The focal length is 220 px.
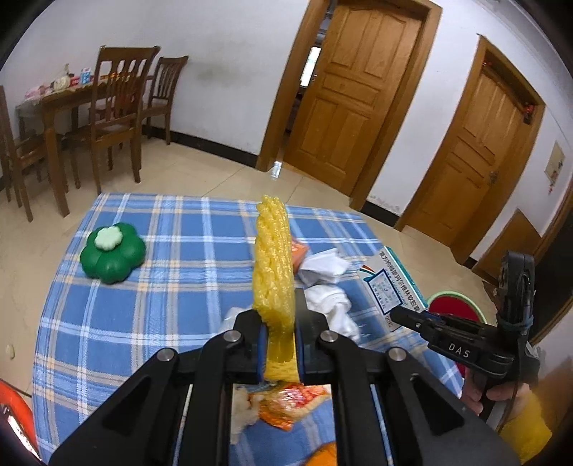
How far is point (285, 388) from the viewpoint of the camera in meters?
0.164

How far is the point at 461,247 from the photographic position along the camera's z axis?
1.761m

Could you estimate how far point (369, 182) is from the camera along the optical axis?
1670 millimetres

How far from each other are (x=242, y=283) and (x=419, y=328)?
208 millimetres

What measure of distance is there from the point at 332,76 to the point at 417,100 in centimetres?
79.5

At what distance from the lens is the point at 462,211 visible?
169.8cm

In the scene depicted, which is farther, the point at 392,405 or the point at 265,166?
the point at 265,166

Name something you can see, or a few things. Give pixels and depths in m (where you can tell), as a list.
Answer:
- yellow foam net sleeve [273,265]
- orange snack wrapper [290,402]: 0.154 m
- green flower-shaped container [112,252]: 0.202 m

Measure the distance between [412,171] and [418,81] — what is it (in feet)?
2.420

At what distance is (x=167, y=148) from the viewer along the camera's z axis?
1790 millimetres

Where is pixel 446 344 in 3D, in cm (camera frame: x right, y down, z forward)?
(12.7, 8.4, 12.2)

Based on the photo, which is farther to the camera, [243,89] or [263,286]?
[243,89]

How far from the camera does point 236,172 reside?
5.708ft

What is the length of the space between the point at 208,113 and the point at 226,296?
1.955 m

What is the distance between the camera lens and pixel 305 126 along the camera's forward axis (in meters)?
1.908

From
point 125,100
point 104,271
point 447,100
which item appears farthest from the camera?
point 447,100

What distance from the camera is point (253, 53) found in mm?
1285

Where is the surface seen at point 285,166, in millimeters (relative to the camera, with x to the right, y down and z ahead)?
(12, -693, 2098)
